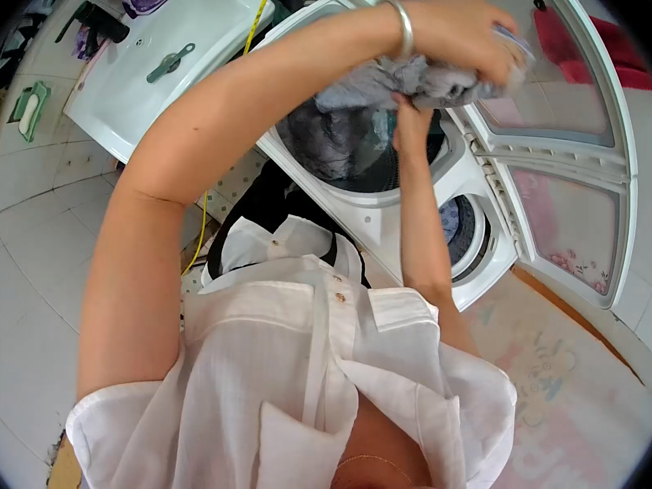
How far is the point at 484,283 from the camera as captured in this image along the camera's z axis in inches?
23.23

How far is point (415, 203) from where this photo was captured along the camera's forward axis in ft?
1.167

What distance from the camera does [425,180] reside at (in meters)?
0.346

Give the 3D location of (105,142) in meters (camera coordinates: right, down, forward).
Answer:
(-0.518, -0.256, 0.381)

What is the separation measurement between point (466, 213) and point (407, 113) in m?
0.533

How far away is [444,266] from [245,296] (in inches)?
11.65

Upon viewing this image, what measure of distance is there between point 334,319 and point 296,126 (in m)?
0.738

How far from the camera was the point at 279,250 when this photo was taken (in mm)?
368

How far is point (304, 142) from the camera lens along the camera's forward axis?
2.615ft

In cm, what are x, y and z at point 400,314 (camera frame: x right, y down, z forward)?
(7.3, 6.8, 23.2)

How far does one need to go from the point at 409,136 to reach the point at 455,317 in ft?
0.865

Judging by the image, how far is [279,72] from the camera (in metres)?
0.116

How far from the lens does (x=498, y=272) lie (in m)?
0.582

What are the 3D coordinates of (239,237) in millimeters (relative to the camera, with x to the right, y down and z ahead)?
(-145, -12, 405)

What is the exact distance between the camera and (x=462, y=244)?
729mm

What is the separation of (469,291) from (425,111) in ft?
1.624

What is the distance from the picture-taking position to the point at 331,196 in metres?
0.481
